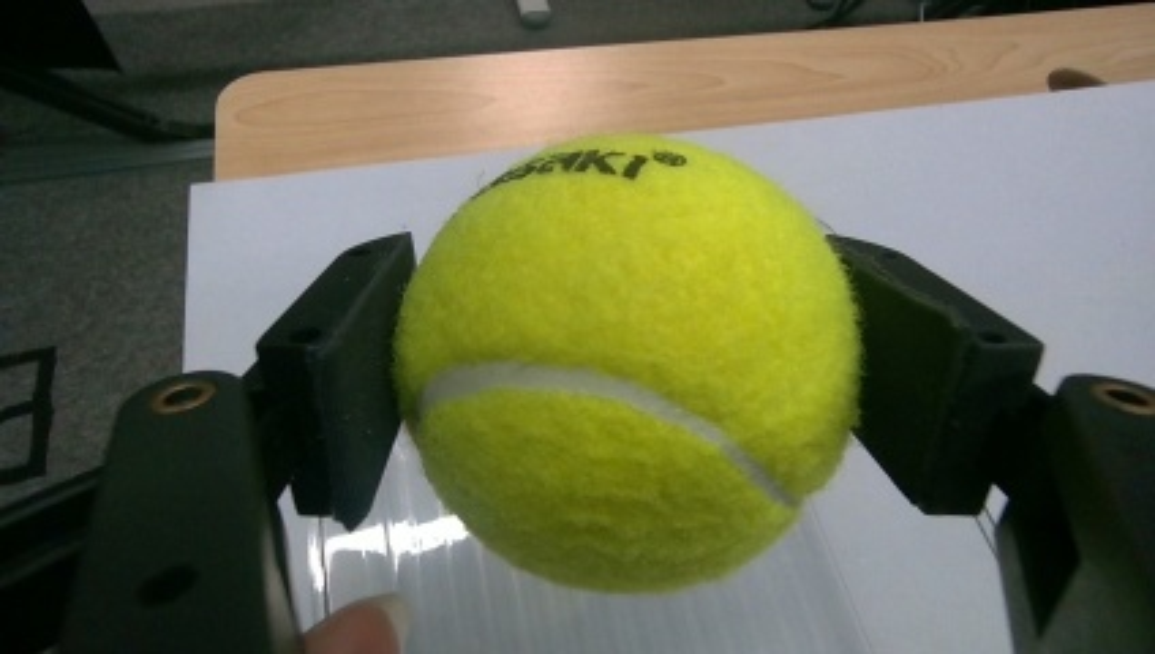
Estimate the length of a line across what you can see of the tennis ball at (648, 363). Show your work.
Physical size: about 6.6 cm
Endpoints: (399, 363), (856, 363)
Apparent size = 856 - 399 = 457 px
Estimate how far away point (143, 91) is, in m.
1.171
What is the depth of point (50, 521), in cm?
6.6
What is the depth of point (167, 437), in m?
0.066
